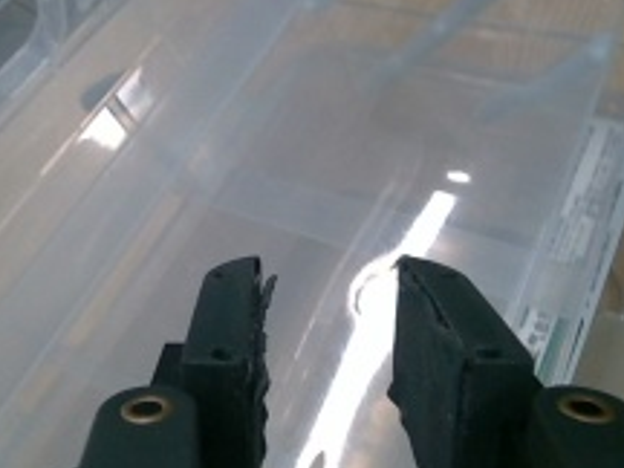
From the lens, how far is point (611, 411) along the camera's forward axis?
0.234ft

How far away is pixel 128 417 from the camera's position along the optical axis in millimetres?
67

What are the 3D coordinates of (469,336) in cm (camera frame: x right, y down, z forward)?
(2.0, 1.3, 8.2)

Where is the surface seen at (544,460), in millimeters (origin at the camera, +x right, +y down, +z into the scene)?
(25, 24, 67)

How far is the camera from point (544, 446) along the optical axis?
68mm

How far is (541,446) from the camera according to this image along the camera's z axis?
68 millimetres

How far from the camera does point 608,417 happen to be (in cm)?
7.0

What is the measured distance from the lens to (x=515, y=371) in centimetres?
7.7

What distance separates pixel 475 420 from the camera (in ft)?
0.256

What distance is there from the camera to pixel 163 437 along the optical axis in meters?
0.064

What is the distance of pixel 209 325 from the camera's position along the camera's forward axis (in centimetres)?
8.5
